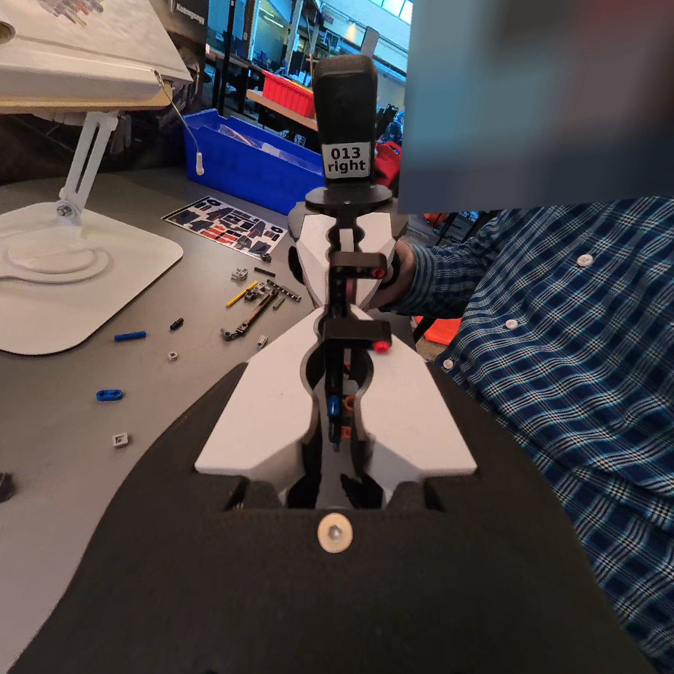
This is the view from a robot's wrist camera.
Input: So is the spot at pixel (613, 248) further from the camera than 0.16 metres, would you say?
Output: Yes.
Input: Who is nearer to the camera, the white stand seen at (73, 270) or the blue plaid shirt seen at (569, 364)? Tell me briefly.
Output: Looks like the blue plaid shirt.
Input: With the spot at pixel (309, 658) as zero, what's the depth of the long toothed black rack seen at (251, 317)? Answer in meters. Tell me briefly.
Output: 0.293 metres, approximately.
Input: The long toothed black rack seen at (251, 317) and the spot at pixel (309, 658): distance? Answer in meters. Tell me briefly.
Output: About 0.316 metres, straight-line.
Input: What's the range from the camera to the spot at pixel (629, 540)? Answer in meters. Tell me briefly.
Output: Roughly 0.186 metres from the viewpoint.
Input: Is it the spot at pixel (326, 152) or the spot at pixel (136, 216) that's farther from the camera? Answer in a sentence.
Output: I think the spot at pixel (136, 216).
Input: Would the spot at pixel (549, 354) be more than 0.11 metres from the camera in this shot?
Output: Yes.
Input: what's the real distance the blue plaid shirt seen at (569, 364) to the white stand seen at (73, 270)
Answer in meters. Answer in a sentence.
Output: It's about 0.456 metres.
